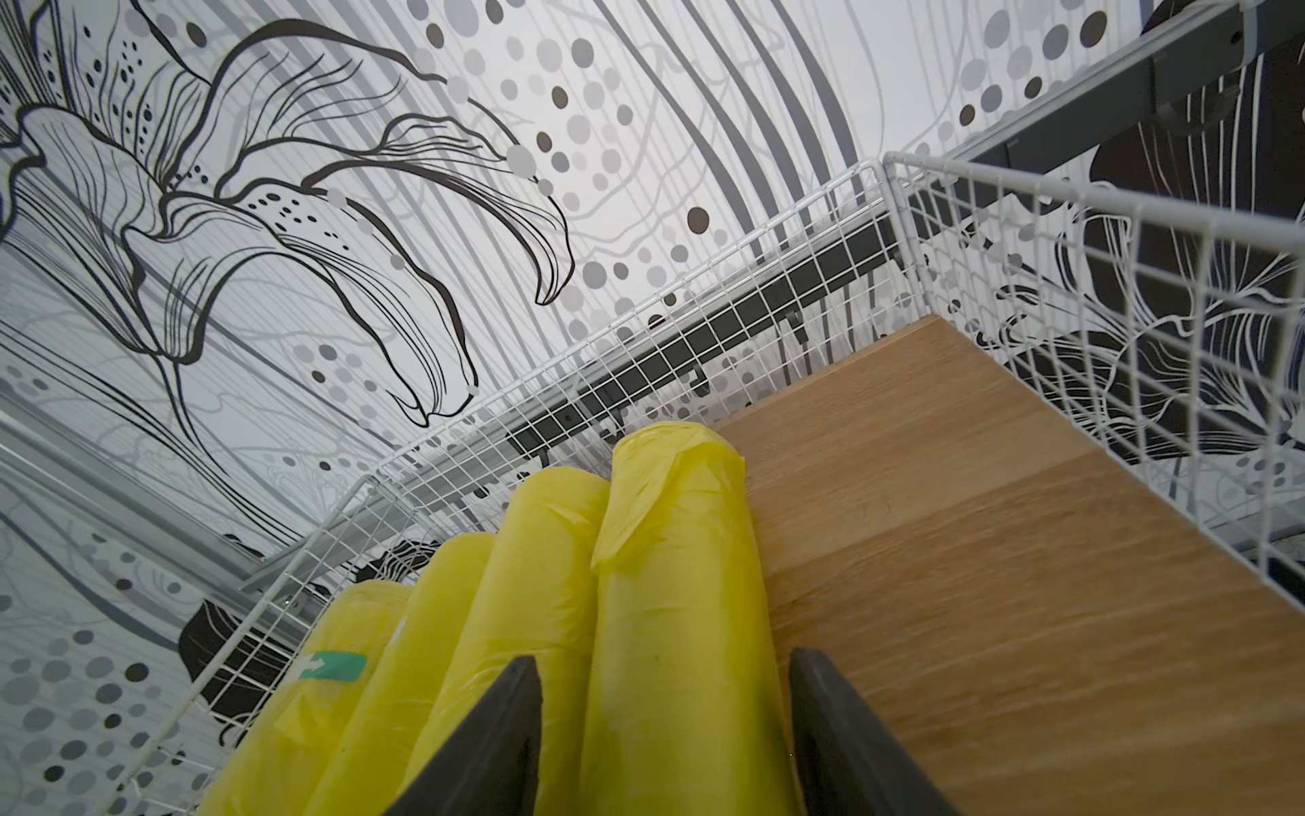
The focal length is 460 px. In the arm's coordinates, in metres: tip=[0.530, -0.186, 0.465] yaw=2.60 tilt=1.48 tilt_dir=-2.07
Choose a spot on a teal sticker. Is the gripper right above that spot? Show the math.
Teal sticker: pixel (331, 666)
Spot straight below the gripper: (661, 670)
Error right in the image ≈ -0.142 m
Error up in the image ≈ 0.043 m
Image right, in the arm's axes = (cos(yaw), sin(yaw)) = (cos(2.60), sin(2.60)) = (-0.857, 0.516)
Image up, in the arm's axes = (-sin(yaw), cos(yaw)) = (-0.516, -0.857)
Move = error right * image right + error up * image up = -0.142 * (-0.857, 0.516) + 0.043 * (-0.516, -0.857) = (0.100, -0.110) m
Goal = tip + move = (0.530, -0.186) + (0.100, -0.110) = (0.630, -0.296) m
Distance to move = sqrt(0.100^2 + (-0.110)^2) = 0.149 m
Lined up (within 0.02 m)? 0.149 >= 0.02, so no
